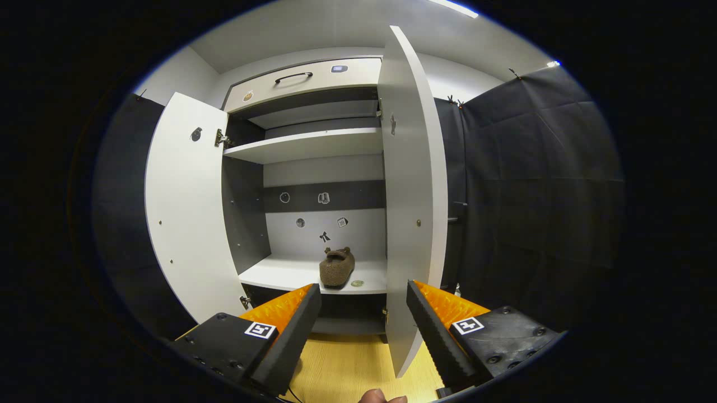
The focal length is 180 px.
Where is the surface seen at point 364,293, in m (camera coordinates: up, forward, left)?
(-0.262, 0.424, -0.015)

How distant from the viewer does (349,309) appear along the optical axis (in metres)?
0.56

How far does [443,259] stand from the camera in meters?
0.15

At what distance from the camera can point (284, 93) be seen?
0.37 metres

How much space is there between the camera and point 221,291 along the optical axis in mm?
332

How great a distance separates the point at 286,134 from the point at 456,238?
3.991 ft

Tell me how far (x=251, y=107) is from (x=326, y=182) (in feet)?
1.41

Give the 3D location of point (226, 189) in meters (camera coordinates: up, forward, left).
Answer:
(0.056, 0.432, 0.402)

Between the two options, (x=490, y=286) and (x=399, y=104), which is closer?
(x=399, y=104)

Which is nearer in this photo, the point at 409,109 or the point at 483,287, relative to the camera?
the point at 409,109

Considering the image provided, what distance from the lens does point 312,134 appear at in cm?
41.2

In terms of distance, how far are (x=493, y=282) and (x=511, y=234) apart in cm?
35.3

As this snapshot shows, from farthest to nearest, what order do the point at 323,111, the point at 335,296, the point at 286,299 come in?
1. the point at 335,296
2. the point at 323,111
3. the point at 286,299

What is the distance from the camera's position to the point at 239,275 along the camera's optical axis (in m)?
0.45

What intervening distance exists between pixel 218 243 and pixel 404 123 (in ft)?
1.76

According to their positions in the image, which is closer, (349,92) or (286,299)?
(286,299)

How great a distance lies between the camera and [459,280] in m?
1.07

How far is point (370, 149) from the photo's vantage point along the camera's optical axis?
0.59 metres

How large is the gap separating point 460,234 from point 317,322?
105.9 centimetres

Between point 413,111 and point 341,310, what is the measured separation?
2.256ft

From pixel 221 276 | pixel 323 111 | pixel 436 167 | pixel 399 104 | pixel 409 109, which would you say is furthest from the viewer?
pixel 323 111

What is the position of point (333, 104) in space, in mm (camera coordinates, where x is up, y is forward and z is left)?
(381, 503, 85)

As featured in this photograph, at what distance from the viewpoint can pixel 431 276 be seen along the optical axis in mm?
152
